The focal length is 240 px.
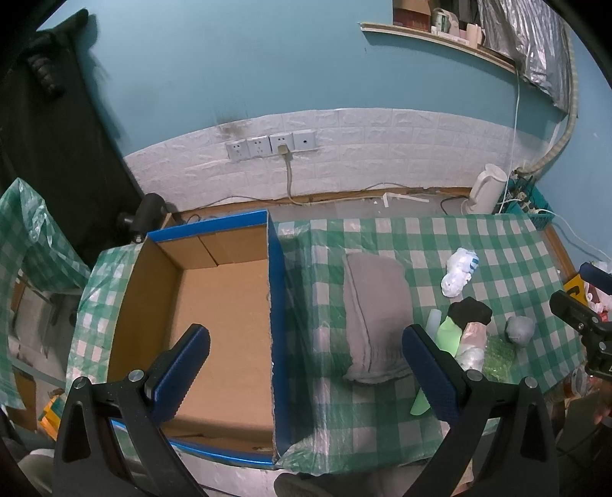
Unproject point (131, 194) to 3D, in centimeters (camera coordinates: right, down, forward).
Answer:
(-78.9, -29.0, 83.2)

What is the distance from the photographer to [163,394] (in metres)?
0.06

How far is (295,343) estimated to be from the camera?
31.5 centimetres

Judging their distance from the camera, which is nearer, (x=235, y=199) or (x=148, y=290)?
(x=148, y=290)

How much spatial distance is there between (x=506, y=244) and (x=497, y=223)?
0.05 meters

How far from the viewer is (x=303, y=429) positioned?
0.24m

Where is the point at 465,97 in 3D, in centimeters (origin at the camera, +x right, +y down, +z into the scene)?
(61.6, -61.2, 57.9)

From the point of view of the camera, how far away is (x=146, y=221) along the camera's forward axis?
0.81m

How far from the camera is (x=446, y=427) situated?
8.24 inches

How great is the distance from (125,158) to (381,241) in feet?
3.50

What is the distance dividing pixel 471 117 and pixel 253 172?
941mm

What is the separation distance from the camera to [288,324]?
0.34m

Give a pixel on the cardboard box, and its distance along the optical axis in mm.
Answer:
(226, 325), 349 mm

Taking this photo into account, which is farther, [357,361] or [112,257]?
[112,257]

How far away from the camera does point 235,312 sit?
0.36m

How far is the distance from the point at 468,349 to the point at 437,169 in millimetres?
900

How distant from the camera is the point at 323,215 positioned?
3.194ft

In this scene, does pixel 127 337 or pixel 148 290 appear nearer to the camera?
pixel 127 337
